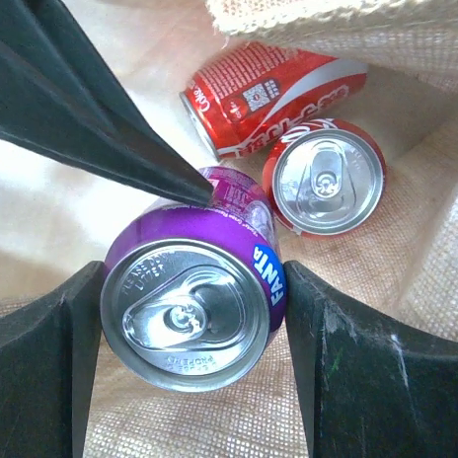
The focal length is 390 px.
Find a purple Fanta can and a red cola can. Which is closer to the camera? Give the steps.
Purple Fanta can: at (192, 305), depth ≈ 11.6 cm
Red cola can: at (324, 169), depth ≈ 19.4 cm
Depths: 11.6 < 19.4
Closer to the camera: purple Fanta can
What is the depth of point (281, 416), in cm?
17.7
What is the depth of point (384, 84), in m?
0.28
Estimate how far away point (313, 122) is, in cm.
20.0
